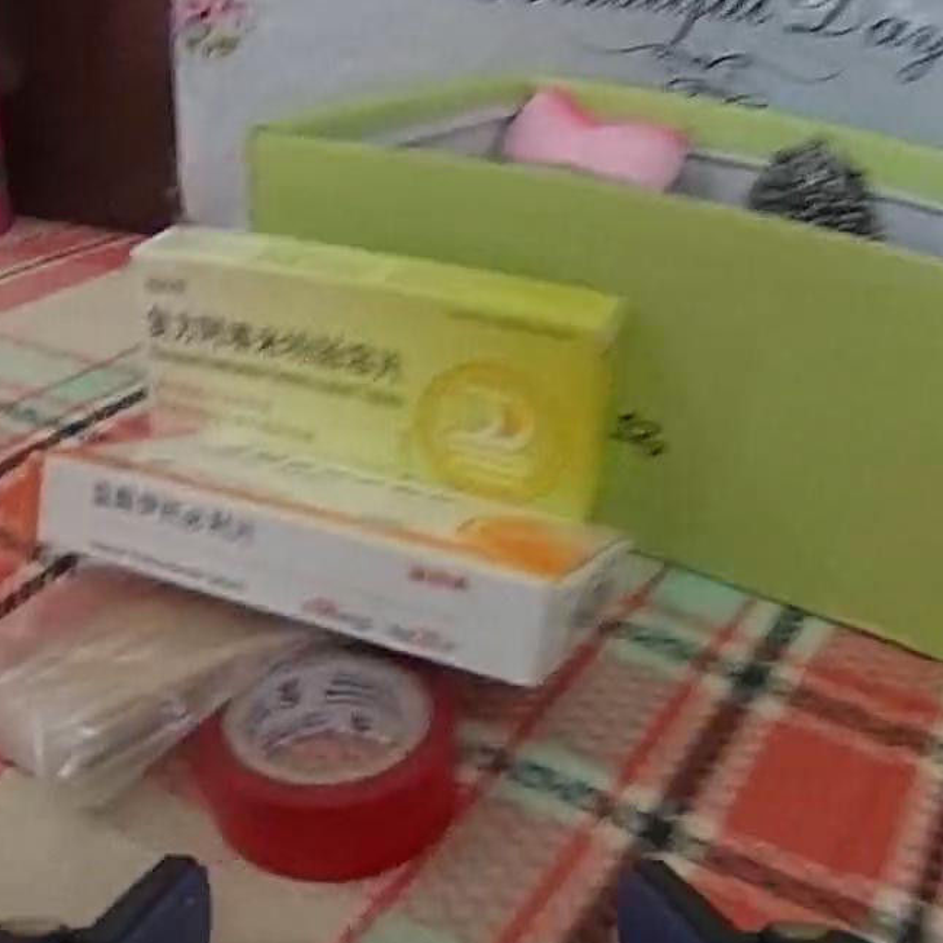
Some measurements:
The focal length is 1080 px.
To shove the red tape roll toward the middle of the image, which side of it do you press on, right or left? Answer: Left
For someone facing the lens head-on, which arm, right or left, could reach the red tape roll without crossing their body? Answer: Right
